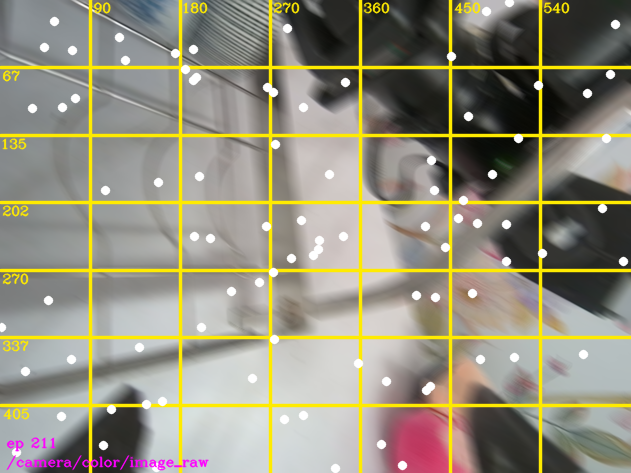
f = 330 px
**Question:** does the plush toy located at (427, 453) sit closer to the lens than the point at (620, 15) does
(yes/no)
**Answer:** No

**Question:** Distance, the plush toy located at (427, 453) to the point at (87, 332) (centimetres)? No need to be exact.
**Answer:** 32

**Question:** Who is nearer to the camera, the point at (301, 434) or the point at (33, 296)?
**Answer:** point at (33, 296)

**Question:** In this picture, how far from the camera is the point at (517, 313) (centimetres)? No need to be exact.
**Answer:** 50

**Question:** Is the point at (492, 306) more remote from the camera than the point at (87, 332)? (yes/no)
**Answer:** Yes

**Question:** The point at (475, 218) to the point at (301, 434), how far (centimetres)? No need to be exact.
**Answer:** 22

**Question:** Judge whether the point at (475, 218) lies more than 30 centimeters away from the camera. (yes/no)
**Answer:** No

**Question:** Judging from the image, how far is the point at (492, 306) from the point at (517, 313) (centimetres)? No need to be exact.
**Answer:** 3

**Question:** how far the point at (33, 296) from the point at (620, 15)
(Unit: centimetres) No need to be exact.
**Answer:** 30

